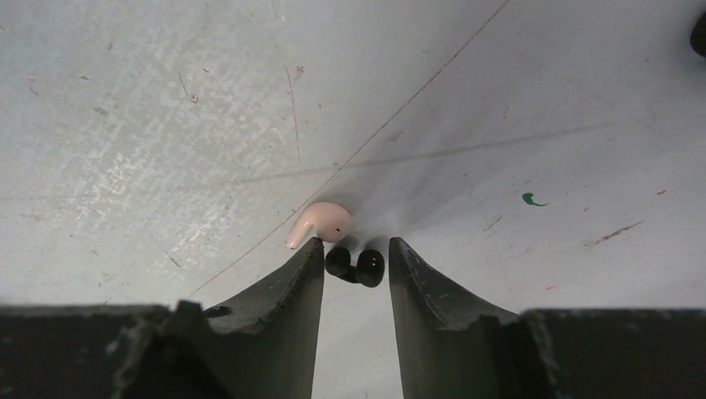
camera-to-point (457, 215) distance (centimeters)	15
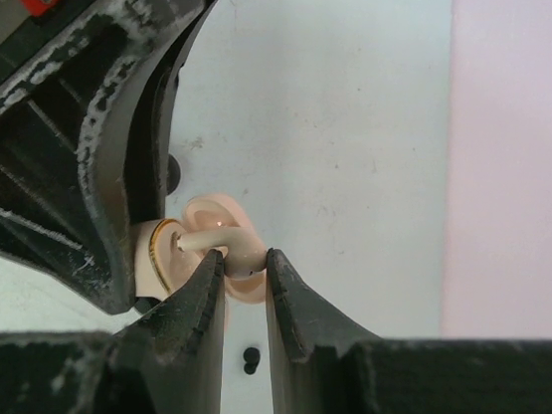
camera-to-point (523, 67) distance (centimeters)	59
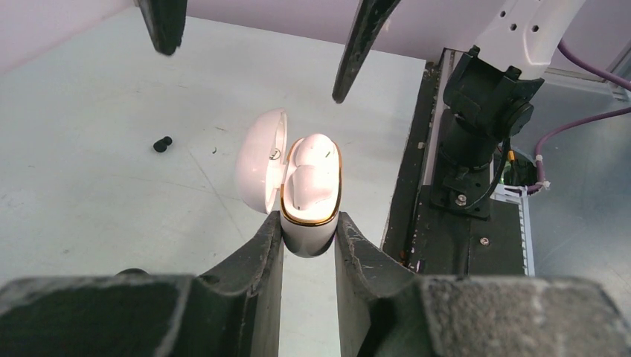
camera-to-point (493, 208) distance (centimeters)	39
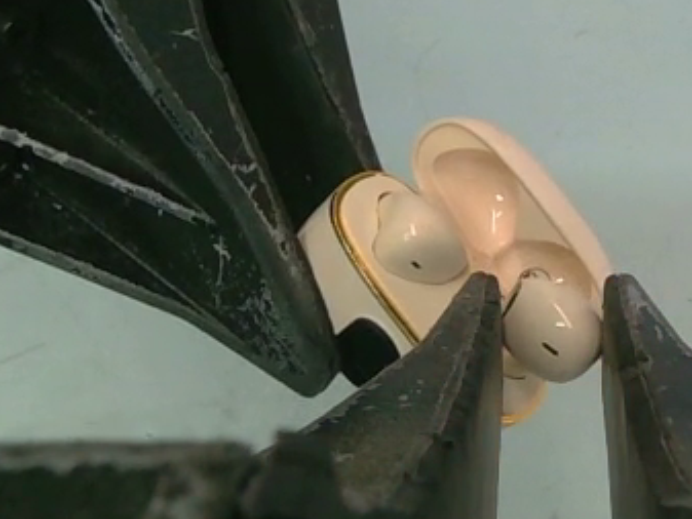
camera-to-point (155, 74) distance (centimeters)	14
